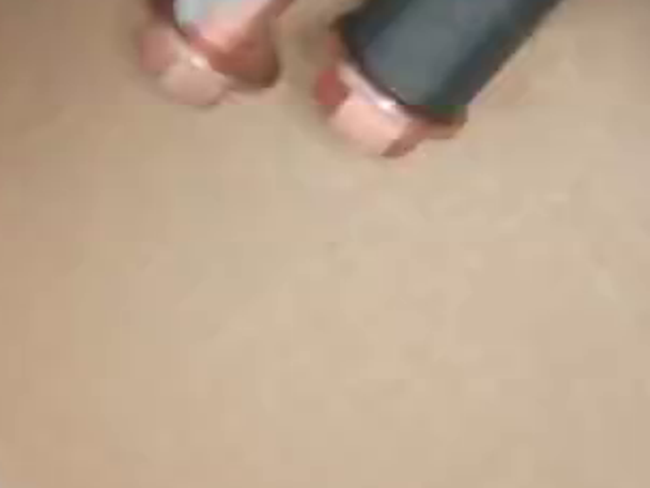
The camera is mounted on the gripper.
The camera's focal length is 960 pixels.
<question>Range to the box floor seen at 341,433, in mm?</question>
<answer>169 mm</answer>
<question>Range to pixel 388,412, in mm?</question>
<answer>166 mm</answer>
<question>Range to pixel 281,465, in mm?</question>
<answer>174 mm</answer>
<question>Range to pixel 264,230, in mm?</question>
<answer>164 mm</answer>
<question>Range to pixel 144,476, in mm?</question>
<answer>183 mm</answer>
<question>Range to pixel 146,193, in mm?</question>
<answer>169 mm</answer>
